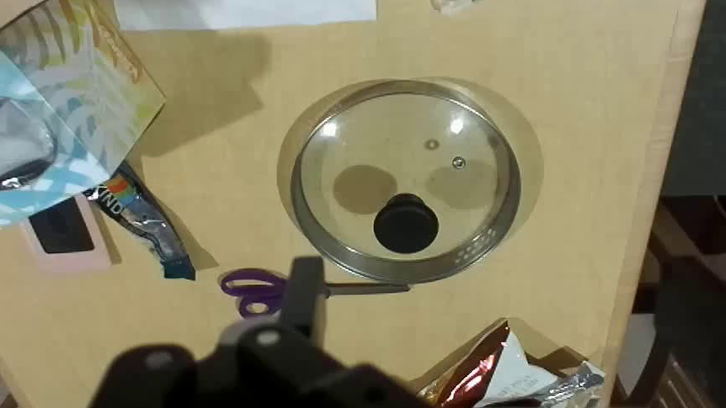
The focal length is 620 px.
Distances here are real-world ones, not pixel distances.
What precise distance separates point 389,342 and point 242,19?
1.284ft

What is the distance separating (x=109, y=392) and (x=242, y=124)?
0.475m

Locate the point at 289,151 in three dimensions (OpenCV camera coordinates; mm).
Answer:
(-67, -49, 571)

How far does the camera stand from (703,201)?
5.093ft

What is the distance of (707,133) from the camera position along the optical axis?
0.889 metres

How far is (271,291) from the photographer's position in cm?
66.1

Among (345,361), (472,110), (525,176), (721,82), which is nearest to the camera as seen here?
(472,110)

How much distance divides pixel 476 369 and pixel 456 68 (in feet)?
1.126

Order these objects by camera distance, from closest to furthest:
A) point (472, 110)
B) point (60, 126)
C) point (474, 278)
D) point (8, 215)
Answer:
point (60, 126)
point (8, 215)
point (472, 110)
point (474, 278)

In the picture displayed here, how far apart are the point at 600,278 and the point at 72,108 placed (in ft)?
1.695

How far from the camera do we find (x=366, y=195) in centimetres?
59.4

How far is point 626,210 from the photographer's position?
0.595 meters

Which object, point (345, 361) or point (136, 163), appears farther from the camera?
point (345, 361)

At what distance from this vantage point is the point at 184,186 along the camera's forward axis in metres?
0.598

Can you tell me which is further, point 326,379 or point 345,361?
point 345,361

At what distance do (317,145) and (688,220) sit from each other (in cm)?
136.3

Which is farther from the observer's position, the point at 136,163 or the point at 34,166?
the point at 136,163

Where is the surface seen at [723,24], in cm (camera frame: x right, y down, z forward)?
(46.9, -23.3, 79.8)

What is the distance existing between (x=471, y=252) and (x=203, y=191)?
0.880 feet

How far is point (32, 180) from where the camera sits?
442mm

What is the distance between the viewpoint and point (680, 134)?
2.932 feet

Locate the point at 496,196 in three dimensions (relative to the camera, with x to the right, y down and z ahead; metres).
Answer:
(0.128, -0.007, 0.588)

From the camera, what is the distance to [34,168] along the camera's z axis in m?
0.437
